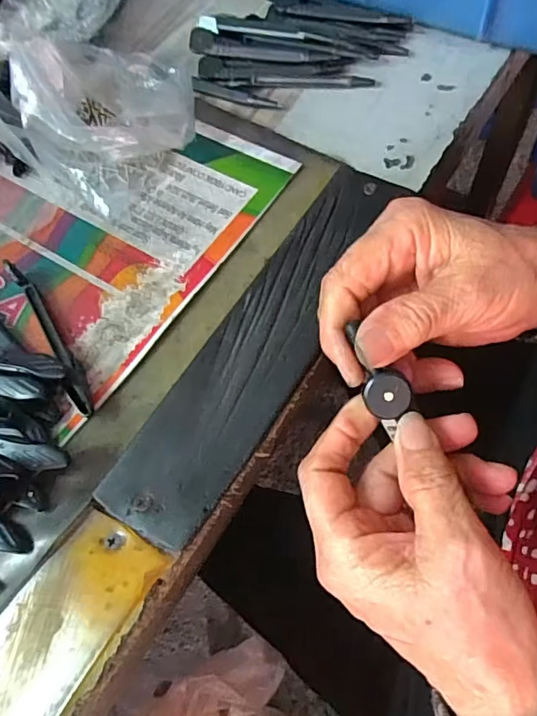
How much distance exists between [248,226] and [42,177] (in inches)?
5.34

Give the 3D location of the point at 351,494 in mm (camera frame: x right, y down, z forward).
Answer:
(35, 58, 209)

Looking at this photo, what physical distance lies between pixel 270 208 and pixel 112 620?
0.746 ft

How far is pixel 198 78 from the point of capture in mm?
376

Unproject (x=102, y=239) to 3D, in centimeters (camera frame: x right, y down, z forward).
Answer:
(-9.5, -6.7, 31.4)

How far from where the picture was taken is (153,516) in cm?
22.3

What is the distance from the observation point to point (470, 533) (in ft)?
0.576

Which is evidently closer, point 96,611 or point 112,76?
point 96,611

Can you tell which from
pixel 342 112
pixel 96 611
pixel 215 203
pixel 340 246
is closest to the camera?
pixel 96 611

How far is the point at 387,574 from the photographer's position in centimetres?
18.0

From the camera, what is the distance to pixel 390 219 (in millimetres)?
217

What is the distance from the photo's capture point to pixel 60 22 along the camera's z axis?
36.1cm

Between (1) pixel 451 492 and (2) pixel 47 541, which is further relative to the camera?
(2) pixel 47 541

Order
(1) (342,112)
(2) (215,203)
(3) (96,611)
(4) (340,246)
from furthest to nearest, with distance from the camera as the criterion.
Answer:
(1) (342,112)
(2) (215,203)
(4) (340,246)
(3) (96,611)

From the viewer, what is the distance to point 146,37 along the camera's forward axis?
1.356ft

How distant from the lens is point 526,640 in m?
0.164

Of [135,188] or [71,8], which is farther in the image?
[71,8]

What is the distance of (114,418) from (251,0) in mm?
366

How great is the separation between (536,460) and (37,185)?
37.2cm

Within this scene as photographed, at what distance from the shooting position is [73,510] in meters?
0.234

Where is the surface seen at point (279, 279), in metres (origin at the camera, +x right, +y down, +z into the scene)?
(0.007, -0.040, 0.276)

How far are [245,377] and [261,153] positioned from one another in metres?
0.159

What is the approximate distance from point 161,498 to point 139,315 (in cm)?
10.3
